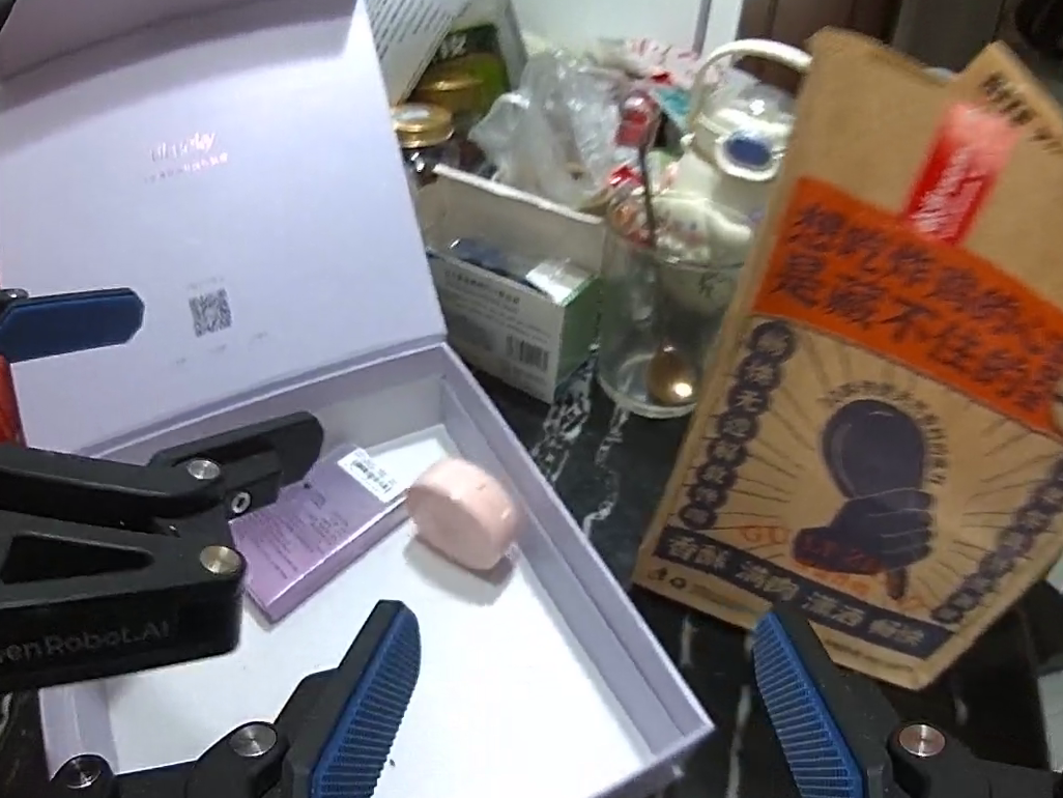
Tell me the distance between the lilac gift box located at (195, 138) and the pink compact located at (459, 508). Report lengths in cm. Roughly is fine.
About 23 cm.
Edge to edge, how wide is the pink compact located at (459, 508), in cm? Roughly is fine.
Something like 5 cm.
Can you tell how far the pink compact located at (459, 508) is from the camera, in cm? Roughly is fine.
Around 25 cm.
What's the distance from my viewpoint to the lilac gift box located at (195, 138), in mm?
245 mm, roughly.
